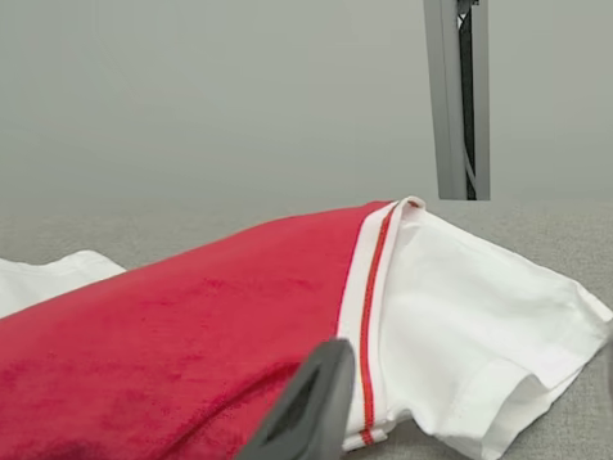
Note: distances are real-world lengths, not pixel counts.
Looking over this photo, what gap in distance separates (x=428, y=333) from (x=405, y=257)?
0.050 metres

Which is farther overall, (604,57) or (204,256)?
(604,57)

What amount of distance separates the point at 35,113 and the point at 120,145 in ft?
0.356

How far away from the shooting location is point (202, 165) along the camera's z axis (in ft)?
2.850

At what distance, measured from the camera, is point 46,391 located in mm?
236

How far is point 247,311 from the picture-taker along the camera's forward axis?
0.268 metres

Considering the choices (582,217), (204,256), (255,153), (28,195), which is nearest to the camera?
(204,256)

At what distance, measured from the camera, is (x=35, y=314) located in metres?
0.267

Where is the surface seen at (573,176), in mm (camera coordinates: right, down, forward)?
(320, -69, 734)

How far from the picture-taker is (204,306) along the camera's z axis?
27.0 centimetres

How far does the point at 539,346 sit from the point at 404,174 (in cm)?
54.5

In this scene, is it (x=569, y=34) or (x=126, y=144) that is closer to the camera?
(x=569, y=34)

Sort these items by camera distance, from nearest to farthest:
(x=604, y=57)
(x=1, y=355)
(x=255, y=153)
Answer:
(x=1, y=355)
(x=604, y=57)
(x=255, y=153)

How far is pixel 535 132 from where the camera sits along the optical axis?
72.9cm

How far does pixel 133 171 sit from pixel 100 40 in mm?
159

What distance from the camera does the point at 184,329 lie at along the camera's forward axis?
0.259m

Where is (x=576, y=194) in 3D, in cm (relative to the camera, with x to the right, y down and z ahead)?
(32.6, -4.7, 73.9)

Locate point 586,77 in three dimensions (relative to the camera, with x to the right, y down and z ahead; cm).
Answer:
(31.0, -17.5, 68.3)

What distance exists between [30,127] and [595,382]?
835 millimetres

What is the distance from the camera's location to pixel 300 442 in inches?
3.25

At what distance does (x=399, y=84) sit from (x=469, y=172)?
0.140 meters

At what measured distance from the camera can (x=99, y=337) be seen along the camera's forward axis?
0.828 feet

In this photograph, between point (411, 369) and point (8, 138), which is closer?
point (411, 369)
